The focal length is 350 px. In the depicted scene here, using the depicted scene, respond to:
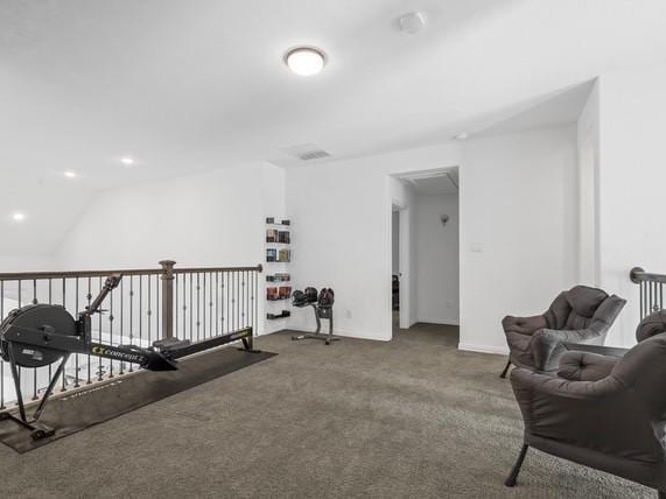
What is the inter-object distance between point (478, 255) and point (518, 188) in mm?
947

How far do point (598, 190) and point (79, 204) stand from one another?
362 inches

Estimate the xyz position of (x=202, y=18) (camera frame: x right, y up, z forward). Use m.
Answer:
(-0.84, 1.48, 2.20)

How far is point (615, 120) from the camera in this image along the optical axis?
3.03 metres

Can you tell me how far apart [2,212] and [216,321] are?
16.5ft

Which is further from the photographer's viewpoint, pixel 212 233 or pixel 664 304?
pixel 212 233

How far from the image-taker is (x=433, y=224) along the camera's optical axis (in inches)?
264

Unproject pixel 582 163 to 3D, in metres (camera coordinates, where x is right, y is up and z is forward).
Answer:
(2.74, 0.94, 3.88)

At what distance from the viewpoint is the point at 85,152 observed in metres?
4.91

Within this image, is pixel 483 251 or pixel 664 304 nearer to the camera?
pixel 664 304

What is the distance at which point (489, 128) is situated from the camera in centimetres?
418

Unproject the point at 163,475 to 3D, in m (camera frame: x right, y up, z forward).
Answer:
(-0.91, -1.22, 1.85)

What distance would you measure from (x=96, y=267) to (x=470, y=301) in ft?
25.5

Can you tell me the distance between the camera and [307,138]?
4.47 meters

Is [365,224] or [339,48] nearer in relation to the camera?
[339,48]

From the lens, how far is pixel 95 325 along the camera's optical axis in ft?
25.5

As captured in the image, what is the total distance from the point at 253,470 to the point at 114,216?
283 inches

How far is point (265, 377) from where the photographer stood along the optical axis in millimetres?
3429

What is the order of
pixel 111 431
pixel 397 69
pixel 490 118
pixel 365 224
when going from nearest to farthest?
pixel 111 431 → pixel 397 69 → pixel 490 118 → pixel 365 224

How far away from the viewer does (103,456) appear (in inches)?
79.3

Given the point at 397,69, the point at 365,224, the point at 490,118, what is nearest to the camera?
the point at 397,69

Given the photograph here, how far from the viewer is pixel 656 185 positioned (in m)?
2.93

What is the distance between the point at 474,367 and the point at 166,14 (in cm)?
409
